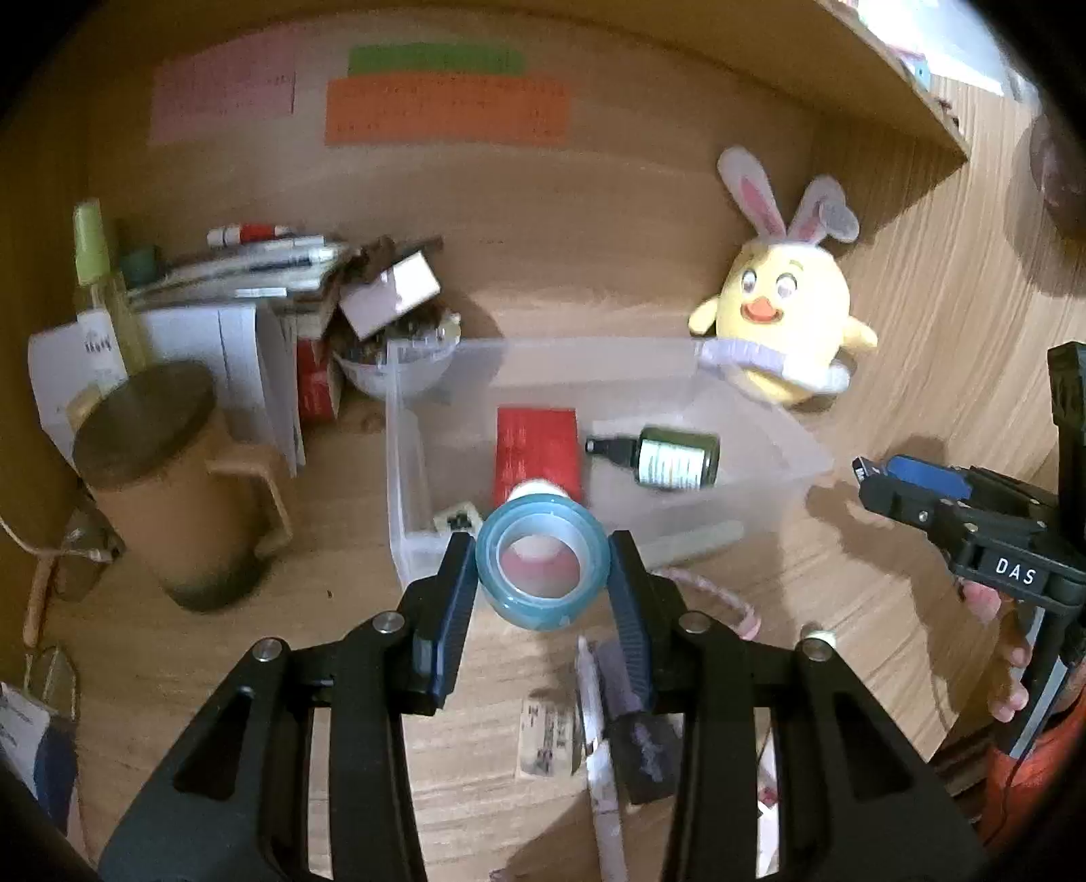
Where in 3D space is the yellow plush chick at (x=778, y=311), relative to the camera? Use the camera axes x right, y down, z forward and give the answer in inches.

[8.9, -4.8, 13.5]

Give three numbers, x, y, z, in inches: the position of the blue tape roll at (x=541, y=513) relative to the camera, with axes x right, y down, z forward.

[0.0, 0.9, 4.8]

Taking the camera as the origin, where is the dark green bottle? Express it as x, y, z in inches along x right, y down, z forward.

[3.1, 0.5, 10.2]

